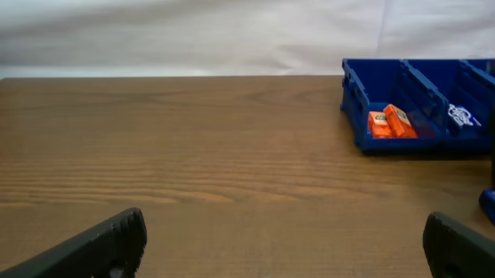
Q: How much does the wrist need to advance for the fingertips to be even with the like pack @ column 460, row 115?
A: 32.0 centimeters.
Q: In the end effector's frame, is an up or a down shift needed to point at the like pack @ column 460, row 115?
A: Down.
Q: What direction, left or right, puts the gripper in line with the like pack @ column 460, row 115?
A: Right.
